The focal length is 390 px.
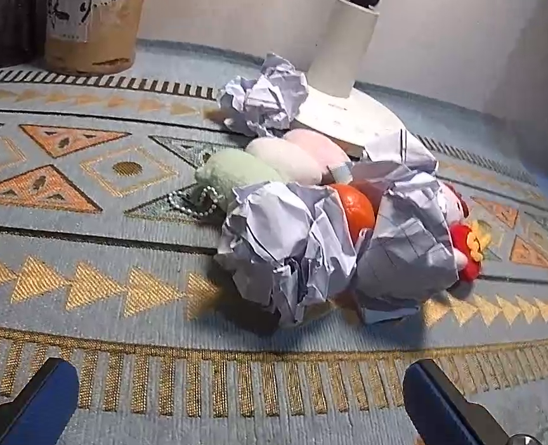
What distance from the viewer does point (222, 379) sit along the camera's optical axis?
147 mm

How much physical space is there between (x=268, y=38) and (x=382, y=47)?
14.0 cm

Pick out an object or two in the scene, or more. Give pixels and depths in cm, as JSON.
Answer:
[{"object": "white desk lamp", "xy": [344, 80], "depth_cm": 37.8}]

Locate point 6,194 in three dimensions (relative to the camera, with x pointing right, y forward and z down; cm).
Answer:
(-15.1, 18.4, -1.9)

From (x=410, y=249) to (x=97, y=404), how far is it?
147 mm

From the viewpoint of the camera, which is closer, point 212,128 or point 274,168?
point 274,168

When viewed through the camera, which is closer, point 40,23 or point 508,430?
point 508,430

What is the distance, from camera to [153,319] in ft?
0.520

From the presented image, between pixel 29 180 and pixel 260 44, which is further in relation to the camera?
pixel 260 44

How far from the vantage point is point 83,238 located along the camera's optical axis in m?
0.180

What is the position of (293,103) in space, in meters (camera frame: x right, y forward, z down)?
(0.017, 0.303, -0.096)

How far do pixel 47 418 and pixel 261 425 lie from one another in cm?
8.4

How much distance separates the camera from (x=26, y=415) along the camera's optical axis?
70mm

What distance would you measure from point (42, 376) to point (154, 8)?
0.402 metres

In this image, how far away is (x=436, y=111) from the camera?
0.493m

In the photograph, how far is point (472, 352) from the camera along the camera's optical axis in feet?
0.653

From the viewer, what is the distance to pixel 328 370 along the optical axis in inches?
6.49

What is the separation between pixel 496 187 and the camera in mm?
403
